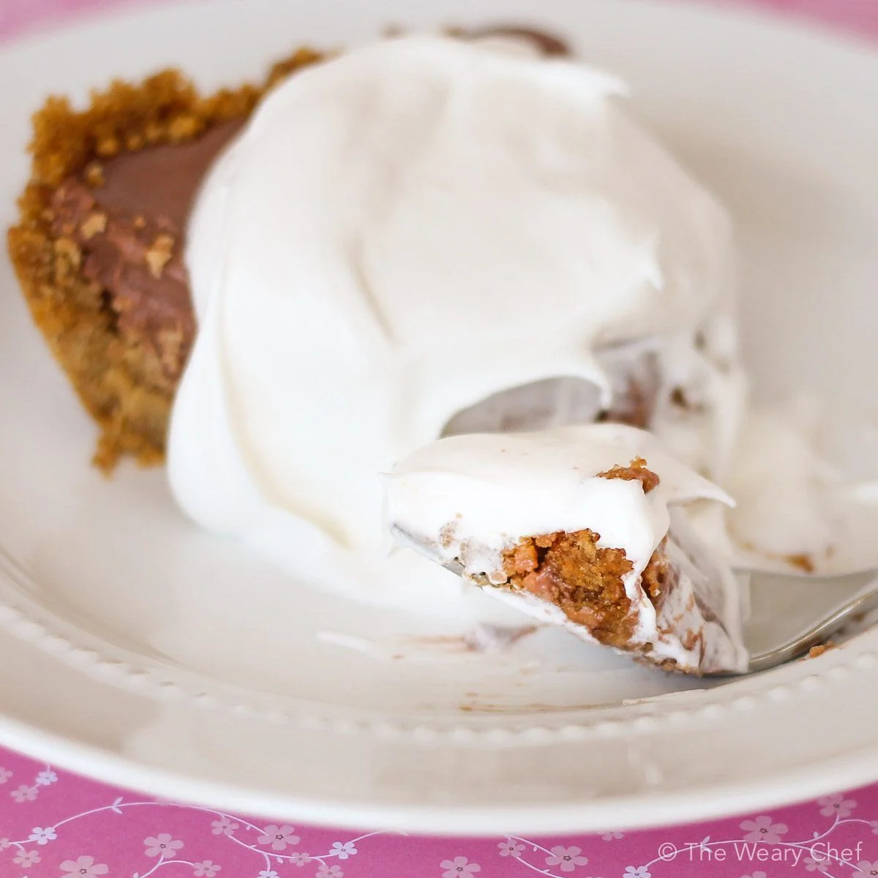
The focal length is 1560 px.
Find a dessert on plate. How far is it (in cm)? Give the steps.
Pixel: (404, 319)
Edges: (36, 161), (732, 456)
Apparent size = √((732 − 36)² + (456 − 161)²) = 756 px
True size ≈ 10.5 cm
Depth = focal length × true size ÷ apparent size = 1560 × 10.5 ÷ 756 = 21.7 cm
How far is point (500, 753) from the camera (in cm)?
17.4
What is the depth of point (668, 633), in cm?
18.7
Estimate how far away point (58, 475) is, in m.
0.229
